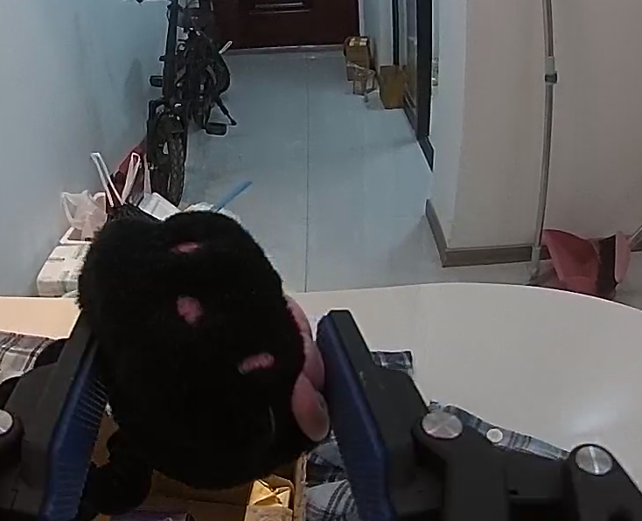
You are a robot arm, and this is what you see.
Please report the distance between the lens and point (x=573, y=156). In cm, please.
148.5 cm
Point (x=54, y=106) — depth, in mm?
1528 mm
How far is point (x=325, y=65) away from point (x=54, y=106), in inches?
92.6 in
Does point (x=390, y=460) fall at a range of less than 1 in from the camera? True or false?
false
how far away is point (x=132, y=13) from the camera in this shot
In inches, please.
87.4 in
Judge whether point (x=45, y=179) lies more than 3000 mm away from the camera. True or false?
false
